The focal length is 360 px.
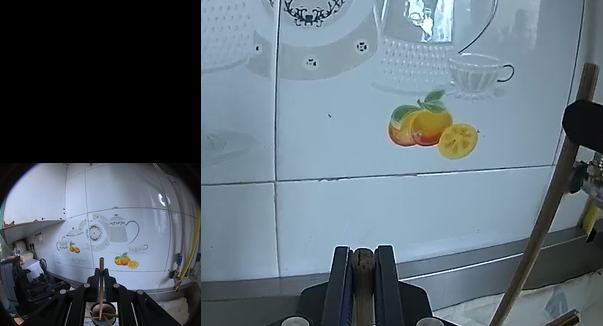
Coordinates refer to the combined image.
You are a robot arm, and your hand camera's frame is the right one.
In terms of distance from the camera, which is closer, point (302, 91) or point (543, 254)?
point (302, 91)

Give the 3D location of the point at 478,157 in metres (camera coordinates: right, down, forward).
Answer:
(0.080, -0.006, 0.366)

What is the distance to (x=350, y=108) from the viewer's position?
0.29 meters

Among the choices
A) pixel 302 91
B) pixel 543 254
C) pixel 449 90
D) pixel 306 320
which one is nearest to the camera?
pixel 306 320

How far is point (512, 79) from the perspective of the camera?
1.133ft

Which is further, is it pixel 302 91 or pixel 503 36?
pixel 503 36

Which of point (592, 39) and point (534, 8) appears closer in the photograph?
point (534, 8)

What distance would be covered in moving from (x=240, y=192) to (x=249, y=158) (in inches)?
1.27

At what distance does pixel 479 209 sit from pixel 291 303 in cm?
22.8

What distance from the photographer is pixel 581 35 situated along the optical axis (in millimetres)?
363

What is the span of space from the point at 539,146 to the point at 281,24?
31.0 cm

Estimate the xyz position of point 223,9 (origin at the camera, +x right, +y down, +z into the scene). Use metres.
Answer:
(-0.128, -0.113, 0.218)

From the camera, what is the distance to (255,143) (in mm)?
269

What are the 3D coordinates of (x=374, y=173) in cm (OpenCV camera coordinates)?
(-2.5, 0.9, 32.4)

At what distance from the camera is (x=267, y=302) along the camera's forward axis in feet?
1.00

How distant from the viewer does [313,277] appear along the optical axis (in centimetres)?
33.8

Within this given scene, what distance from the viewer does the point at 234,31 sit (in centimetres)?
22.8

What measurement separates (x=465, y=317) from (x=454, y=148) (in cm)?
21.5

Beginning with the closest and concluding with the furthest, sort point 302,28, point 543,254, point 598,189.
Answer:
point 302,28
point 598,189
point 543,254

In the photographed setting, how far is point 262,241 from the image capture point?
30.7 centimetres

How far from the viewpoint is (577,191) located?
1.467ft

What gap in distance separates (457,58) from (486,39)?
38mm

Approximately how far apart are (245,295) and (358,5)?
0.28m
